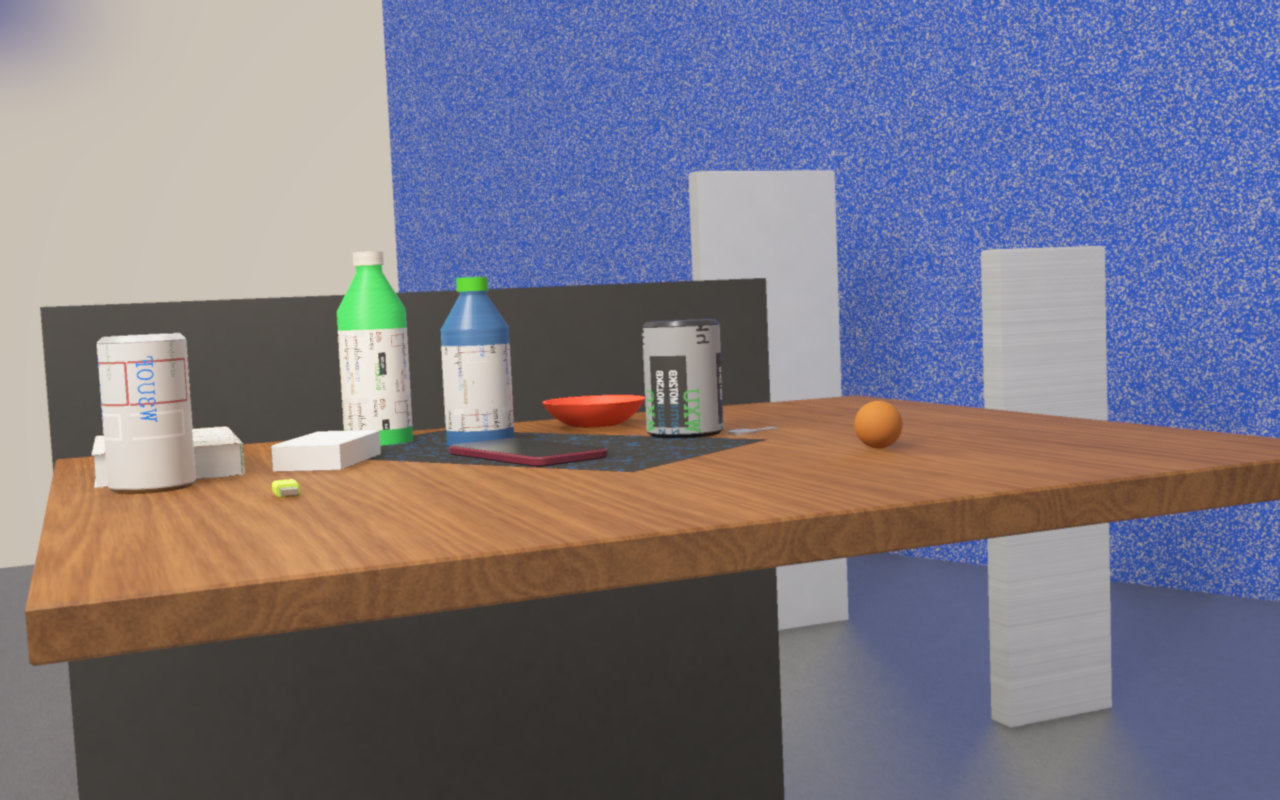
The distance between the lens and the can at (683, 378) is 1.25 meters.
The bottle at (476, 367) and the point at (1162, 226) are 3.20 meters apart.
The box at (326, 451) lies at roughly 1.13 meters from the camera.
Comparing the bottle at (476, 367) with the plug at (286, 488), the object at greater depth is the bottle.
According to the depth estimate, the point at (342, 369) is 1.32 meters from the camera.
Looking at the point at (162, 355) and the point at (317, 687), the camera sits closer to the point at (162, 355).
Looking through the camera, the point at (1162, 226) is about 3.93 meters away.
